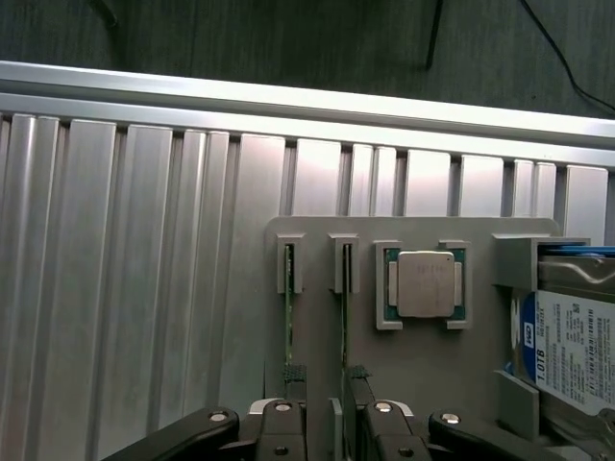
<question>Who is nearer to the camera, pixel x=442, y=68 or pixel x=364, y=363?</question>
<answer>Pixel x=364, y=363.</answer>
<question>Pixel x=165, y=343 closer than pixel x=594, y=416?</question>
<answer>Nope.</answer>
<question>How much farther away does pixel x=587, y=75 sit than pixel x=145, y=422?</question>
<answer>About 93.0 cm.</answer>
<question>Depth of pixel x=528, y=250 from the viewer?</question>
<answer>About 22.8 cm.</answer>
